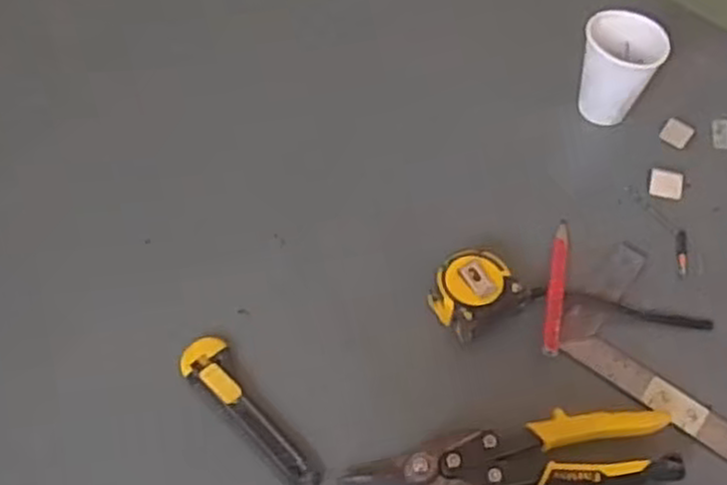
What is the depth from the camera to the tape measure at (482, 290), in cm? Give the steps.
Edges: (435, 317), (509, 267)
True size parallel to the image plane ≈ 7.3 cm
Apparent size = √((509 - 435)² + (317 - 267)²) = 89 px
Focal length ≈ 770 px
Distance from the camera = focal length · true size / apparent size = 770 · 7.3 / 89 = 63.2 cm
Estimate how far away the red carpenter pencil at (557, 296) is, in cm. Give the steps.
Edges: (562, 222), (549, 354)
True size parallel to the image plane ≈ 11.2 cm
Apparent size = √((562 - 549)² + (354 - 222)²) = 133 px
Distance from the camera = focal length · true size / apparent size = 770 · 11.2 / 133 = 64.8 cm
